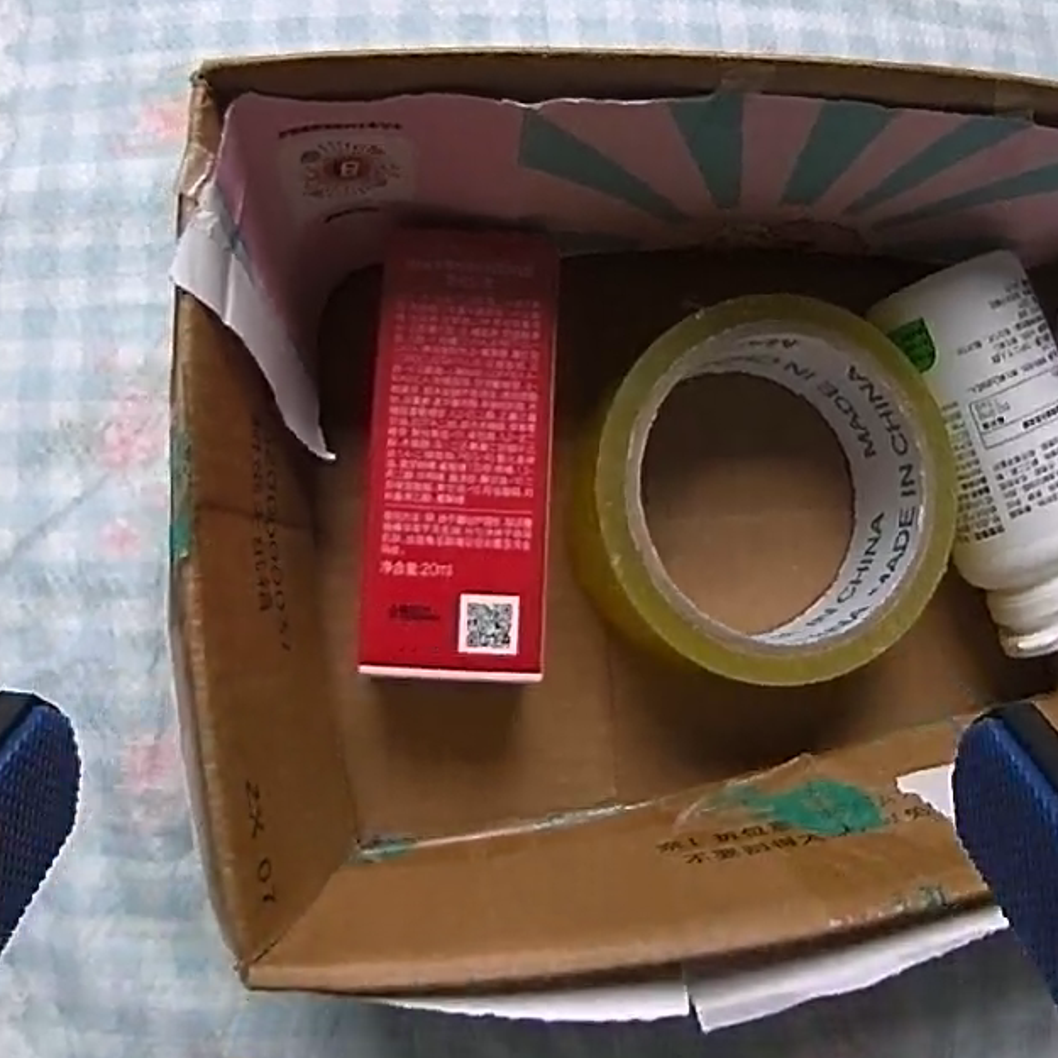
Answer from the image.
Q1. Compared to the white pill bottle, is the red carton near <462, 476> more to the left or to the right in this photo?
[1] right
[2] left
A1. 2

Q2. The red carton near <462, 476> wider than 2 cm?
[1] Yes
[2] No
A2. 1

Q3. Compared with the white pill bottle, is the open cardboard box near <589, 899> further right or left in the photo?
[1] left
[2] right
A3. 1

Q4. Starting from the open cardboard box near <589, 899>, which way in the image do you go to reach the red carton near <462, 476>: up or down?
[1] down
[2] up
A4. 2

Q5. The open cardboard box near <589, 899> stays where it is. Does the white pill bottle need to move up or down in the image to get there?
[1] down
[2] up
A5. 1

